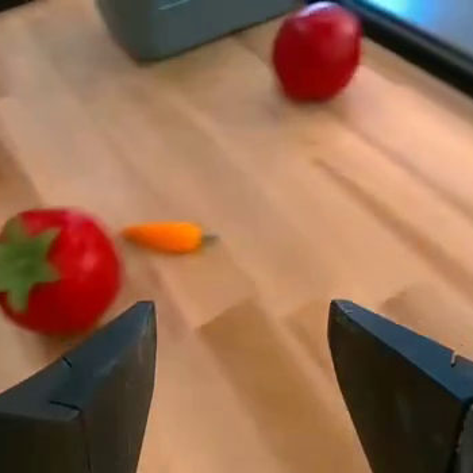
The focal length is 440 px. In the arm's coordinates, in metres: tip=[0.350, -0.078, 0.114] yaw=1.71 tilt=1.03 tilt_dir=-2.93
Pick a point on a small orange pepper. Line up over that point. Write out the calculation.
Small orange pepper: pixel (172, 237)
Spot straight below the gripper: (259, 444)
Offset right in the picture ≈ -0.046 m
Offset up in the picture ≈ 0.118 m
Picture right, in the arm's axes = (cos(yaw), sin(yaw)) = (cos(1.71), sin(1.71)) = (-0.139, 0.990)
Picture up, in the arm's axes = (-sin(yaw), cos(yaw)) = (-0.990, -0.139)
Move = offset right × picture right + offset up × picture up = -0.046 × (-0.139, 0.990) + 0.118 × (-0.990, -0.139) = (-0.110, -0.062) m
Goal = tip + move = (0.350, -0.078) + (-0.110, -0.062) = (0.240, -0.140) m
Distance to move = √((-0.110)² + (-0.062)²) = 0.126 m
Lined up before moving (within 0.02 m)? 0.126 ≥ 0.02, so no
